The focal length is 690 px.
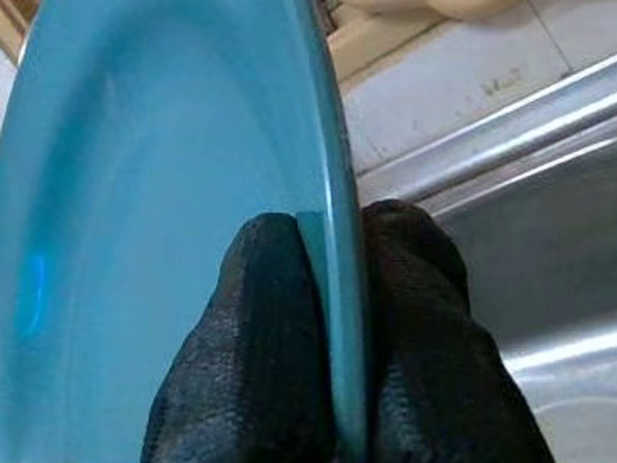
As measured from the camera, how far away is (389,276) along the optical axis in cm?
7.5

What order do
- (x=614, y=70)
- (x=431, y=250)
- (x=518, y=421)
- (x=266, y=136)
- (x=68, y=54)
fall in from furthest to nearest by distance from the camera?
(x=614, y=70)
(x=68, y=54)
(x=266, y=136)
(x=431, y=250)
(x=518, y=421)

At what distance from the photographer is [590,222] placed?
49.1cm

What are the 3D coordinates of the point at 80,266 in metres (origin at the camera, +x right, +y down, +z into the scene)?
(-0.071, 0.011, 0.208)

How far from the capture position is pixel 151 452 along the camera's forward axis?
0.064 meters

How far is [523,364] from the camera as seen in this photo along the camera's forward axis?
57.1cm

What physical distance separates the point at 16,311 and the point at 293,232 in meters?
0.178

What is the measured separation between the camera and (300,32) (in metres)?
0.077

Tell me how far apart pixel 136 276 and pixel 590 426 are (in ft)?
1.238

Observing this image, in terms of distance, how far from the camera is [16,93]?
218 mm

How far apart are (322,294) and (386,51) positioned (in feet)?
1.823

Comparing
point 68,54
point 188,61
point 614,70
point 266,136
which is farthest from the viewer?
point 614,70

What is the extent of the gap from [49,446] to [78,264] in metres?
0.058

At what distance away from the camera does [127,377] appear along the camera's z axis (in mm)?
182

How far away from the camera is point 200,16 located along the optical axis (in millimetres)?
134

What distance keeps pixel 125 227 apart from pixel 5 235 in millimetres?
70

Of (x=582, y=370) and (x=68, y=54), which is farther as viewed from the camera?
(x=582, y=370)

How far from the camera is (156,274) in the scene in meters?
0.168

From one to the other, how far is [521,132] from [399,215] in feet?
1.598

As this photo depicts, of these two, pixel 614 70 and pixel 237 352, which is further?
pixel 614 70

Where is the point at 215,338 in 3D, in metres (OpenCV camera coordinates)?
(-0.009, 0.010, 0.068)

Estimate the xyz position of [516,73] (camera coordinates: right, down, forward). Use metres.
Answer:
(0.168, -0.129, 0.553)

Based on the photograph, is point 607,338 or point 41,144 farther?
point 607,338
